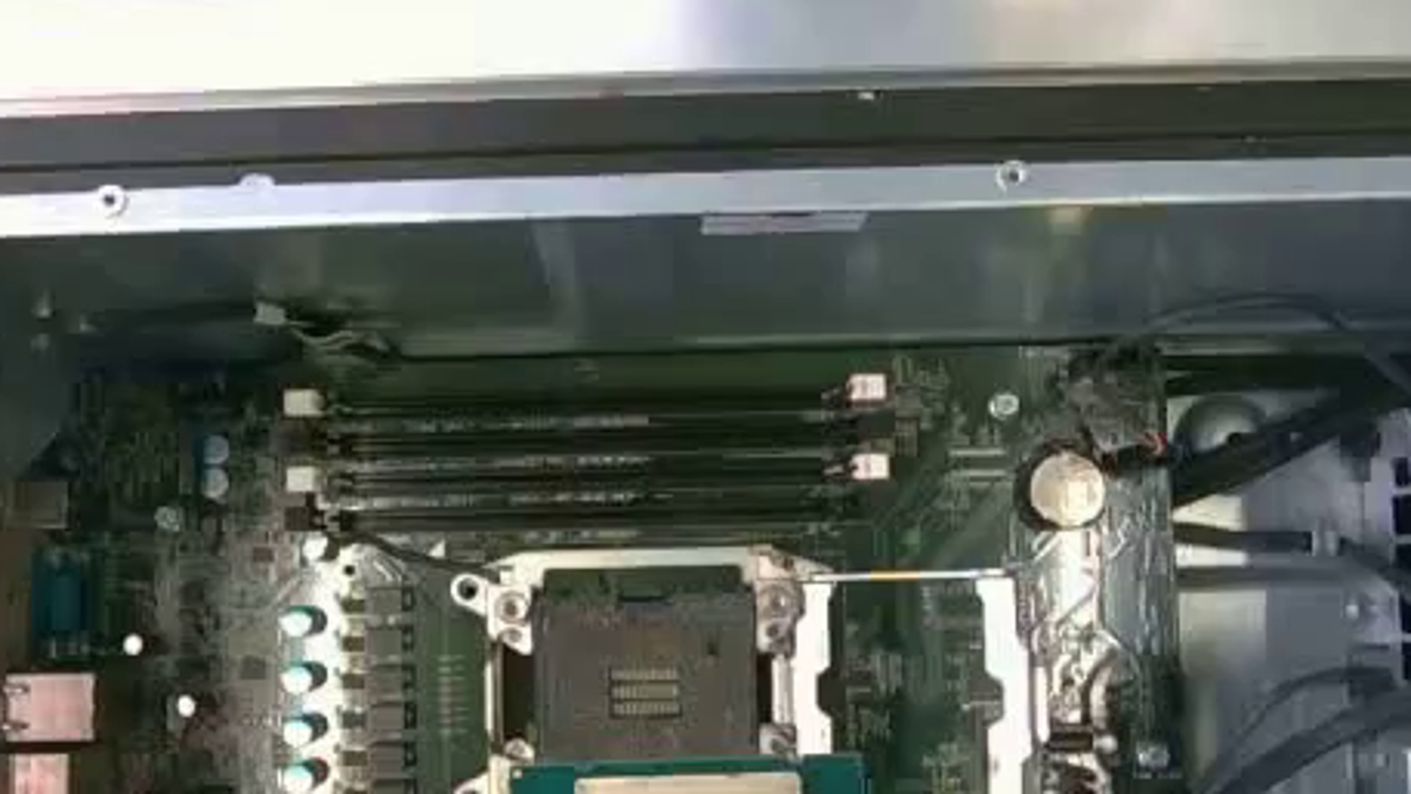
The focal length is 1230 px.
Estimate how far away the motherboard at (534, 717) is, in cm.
31.5
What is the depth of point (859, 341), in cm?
33.1
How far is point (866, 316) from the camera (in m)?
0.308
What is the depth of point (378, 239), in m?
0.239
